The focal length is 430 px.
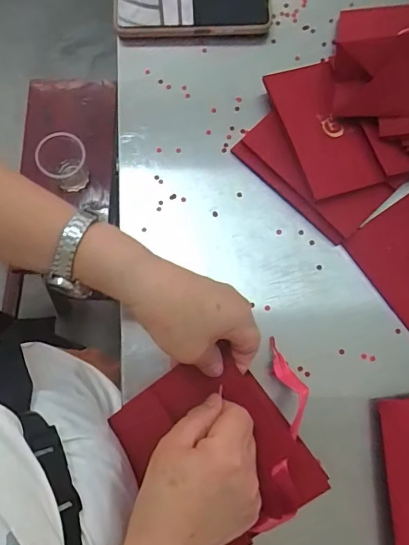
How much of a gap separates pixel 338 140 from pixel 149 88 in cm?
20.0

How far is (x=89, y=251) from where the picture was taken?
26.8cm

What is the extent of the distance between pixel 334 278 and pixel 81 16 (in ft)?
4.771

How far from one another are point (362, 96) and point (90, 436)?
0.387 m

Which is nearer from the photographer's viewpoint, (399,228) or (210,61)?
(399,228)

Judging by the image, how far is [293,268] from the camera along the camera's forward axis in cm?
40.4

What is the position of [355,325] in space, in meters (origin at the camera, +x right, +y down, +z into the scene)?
(0.138, 0.048, 0.392)

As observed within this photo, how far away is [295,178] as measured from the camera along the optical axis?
414 mm

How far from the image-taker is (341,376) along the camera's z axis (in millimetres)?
385

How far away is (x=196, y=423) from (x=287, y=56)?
38.4 centimetres

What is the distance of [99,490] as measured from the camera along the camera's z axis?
0.295m

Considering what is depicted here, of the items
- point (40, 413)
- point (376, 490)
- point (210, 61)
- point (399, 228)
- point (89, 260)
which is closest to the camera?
point (89, 260)

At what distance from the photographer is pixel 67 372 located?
1.208ft

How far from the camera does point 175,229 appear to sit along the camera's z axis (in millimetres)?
410

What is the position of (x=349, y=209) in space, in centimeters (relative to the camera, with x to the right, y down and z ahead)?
(13.9, -6.0, 40.9)

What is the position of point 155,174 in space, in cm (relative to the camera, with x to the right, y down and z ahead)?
(-4.8, -9.6, 42.2)

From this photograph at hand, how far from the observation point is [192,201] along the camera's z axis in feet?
1.371

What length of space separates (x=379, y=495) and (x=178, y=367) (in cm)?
20.3

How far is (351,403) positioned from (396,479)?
0.222 ft

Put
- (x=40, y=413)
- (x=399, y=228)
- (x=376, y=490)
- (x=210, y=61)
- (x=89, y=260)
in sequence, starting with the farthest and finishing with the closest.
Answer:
(x=210, y=61) > (x=399, y=228) > (x=376, y=490) > (x=40, y=413) > (x=89, y=260)

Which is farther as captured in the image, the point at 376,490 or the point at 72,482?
the point at 376,490

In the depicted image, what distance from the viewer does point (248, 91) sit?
1.461ft

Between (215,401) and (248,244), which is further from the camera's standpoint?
(248,244)
